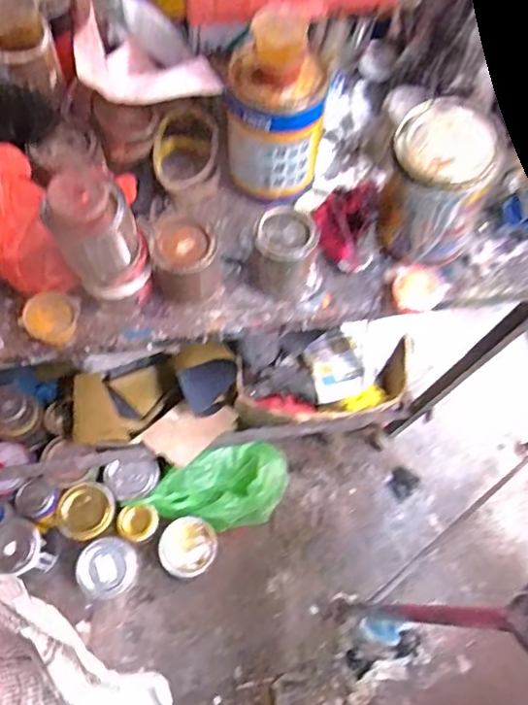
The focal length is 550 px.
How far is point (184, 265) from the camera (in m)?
0.54
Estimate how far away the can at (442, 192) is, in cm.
58.1
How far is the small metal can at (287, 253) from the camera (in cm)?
58.3
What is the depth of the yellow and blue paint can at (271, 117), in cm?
59.2
